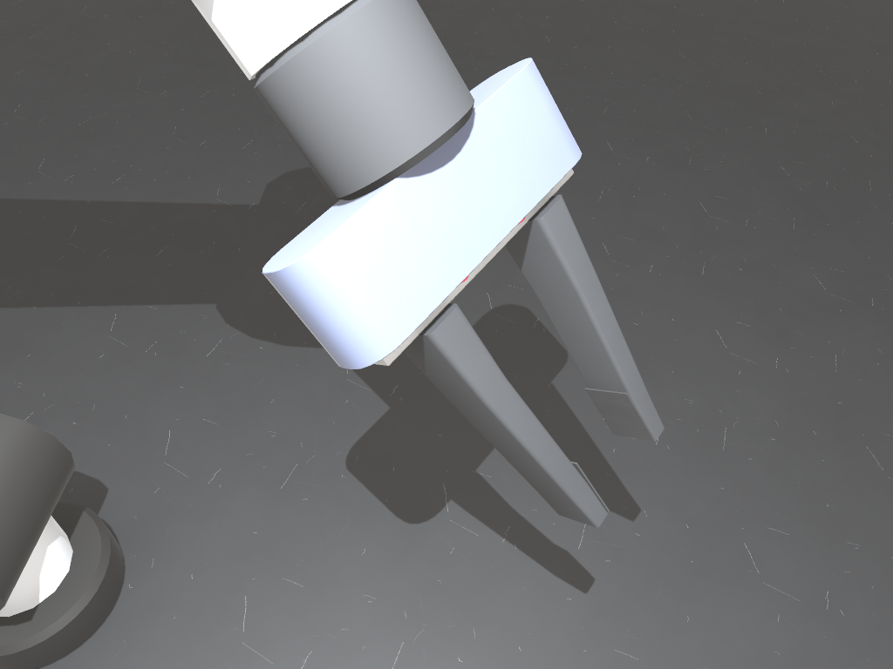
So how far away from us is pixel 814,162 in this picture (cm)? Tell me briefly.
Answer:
The camera sees pixel 814,162 at a depth of 83.7 cm.
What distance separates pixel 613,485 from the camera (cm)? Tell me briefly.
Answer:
From where the picture was taken, pixel 613,485 is about 49.2 cm away.
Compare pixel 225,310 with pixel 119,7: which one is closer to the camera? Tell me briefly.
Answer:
Of pixel 225,310 and pixel 119,7, the camera is closer to pixel 225,310.
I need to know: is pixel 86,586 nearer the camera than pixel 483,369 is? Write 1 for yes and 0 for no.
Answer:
0
